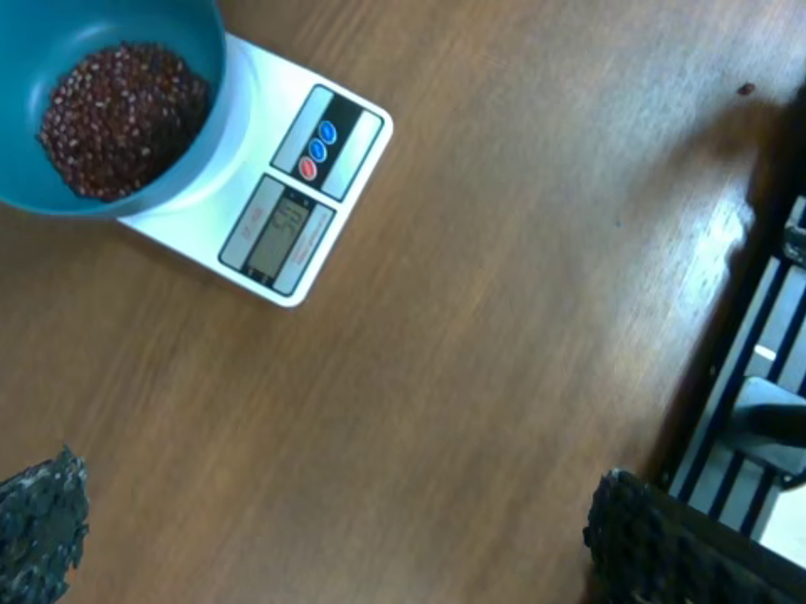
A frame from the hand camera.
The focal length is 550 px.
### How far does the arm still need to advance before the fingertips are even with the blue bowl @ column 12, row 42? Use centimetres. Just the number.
30.1

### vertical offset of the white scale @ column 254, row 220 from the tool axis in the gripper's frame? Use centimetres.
down 3.9

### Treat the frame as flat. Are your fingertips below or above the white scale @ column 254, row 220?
below

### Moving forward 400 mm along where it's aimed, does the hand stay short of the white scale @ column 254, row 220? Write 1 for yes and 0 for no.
0

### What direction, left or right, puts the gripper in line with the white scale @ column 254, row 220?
left

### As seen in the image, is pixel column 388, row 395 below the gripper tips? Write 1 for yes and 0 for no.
0

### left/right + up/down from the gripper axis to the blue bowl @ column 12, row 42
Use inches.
left 8.2 / up 2.8

